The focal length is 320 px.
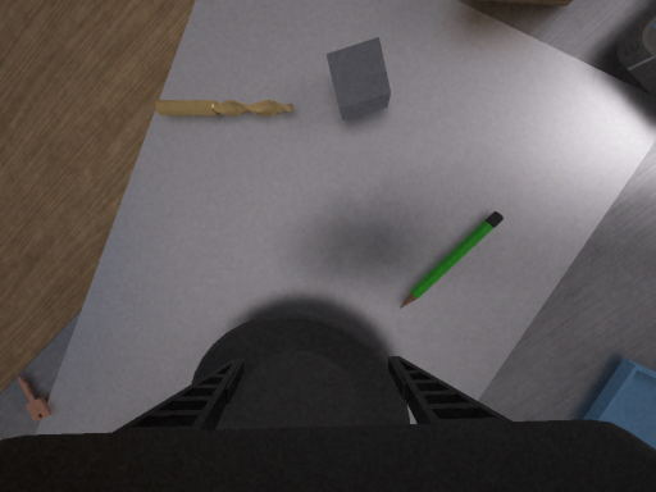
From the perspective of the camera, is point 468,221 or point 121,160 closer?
point 468,221

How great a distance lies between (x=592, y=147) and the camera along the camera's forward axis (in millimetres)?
218

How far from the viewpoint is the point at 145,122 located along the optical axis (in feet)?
3.820

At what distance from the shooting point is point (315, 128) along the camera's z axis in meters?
0.236

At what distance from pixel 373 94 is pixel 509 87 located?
3.84 inches

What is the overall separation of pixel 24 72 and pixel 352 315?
1.624 m

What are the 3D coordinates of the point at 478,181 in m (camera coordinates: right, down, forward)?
(0.107, -0.046, 0.229)

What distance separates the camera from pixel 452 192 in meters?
0.232

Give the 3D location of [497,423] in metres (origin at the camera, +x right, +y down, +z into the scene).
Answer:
(0.038, 0.040, 0.073)

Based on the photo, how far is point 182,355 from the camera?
10.92 inches

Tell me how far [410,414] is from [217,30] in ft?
1.078

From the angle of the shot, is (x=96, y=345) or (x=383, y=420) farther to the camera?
(x=96, y=345)

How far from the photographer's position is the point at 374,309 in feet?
0.826

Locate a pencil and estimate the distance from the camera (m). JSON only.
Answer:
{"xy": [454, 256], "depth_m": 0.231}

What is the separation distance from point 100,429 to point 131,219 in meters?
0.201

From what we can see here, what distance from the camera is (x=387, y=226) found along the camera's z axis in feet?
0.790

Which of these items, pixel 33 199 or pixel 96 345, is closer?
pixel 96 345

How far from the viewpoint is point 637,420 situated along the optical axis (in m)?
0.240

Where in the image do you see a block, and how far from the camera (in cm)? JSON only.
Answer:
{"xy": [359, 78], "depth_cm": 19.7}

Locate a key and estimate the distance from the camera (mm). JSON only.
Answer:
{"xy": [35, 404], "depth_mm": 299}
